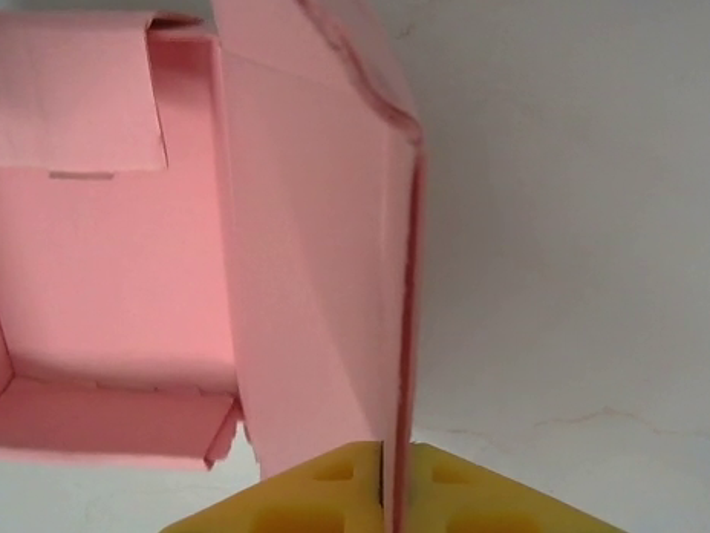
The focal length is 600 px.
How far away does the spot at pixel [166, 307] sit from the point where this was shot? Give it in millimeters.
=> ~242mm
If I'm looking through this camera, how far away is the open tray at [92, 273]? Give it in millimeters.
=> ~239mm
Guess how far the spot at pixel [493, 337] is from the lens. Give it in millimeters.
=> ~233mm
